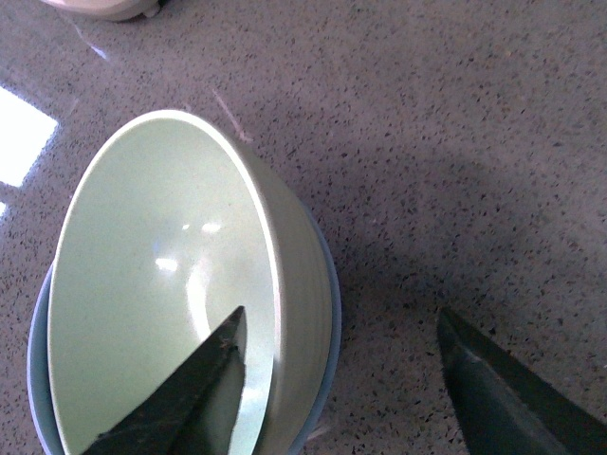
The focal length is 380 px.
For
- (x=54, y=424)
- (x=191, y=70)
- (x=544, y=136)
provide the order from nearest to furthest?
(x=54, y=424)
(x=544, y=136)
(x=191, y=70)

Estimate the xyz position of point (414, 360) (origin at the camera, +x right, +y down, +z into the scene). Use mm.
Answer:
(48, 56, 164)

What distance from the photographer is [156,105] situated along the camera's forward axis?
0.263 m

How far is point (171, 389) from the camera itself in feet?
0.228

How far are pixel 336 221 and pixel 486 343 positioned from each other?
0.118m

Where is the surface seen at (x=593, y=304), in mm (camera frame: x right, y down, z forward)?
(116, 29, 150)

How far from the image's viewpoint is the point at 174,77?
266 mm

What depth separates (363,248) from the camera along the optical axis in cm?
18.6

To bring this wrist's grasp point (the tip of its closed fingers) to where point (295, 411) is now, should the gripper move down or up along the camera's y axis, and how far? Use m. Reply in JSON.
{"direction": "down", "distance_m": 0.023}

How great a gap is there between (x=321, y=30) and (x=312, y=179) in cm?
10.2

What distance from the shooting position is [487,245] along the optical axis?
6.65 inches

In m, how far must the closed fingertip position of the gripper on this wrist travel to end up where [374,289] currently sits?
0.082

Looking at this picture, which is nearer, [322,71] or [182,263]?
[182,263]

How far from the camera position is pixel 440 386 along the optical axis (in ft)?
0.520

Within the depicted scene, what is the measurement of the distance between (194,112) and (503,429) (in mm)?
240

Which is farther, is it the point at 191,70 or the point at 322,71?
the point at 191,70

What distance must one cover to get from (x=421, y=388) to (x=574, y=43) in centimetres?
18.1

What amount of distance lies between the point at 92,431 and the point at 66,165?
0.668ft

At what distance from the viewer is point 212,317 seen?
0.188 metres

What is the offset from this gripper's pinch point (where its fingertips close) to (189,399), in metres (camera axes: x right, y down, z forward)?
(-0.028, 0.007, -0.034)

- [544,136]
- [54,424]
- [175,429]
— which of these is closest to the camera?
[175,429]

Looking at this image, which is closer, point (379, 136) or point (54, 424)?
point (54, 424)

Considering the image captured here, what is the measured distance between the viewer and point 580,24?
0.185m

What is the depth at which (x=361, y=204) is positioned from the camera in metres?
0.193

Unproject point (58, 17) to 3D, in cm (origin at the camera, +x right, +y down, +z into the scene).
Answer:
(-22.2, -19.5, 33.9)

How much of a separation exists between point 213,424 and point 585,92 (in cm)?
20.8

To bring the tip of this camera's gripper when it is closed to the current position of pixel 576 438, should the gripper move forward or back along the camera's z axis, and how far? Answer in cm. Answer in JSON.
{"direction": "back", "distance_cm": 4.1}
